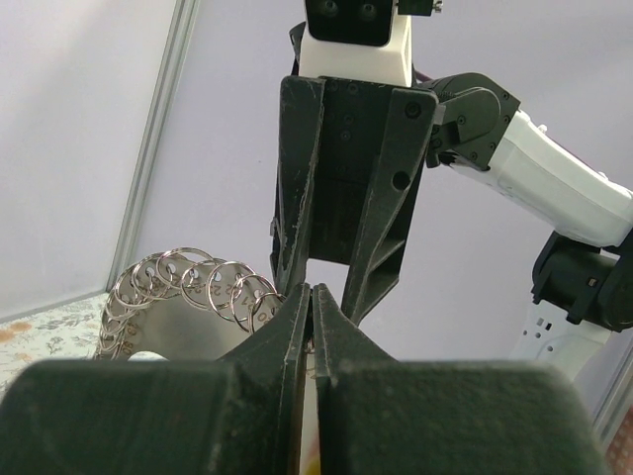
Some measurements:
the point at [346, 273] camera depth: 79 cm
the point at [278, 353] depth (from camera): 8 cm
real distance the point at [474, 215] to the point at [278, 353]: 71 cm
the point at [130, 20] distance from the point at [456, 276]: 78 cm
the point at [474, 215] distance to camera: 72 cm
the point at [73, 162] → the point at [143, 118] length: 19 cm
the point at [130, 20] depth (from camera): 70 cm
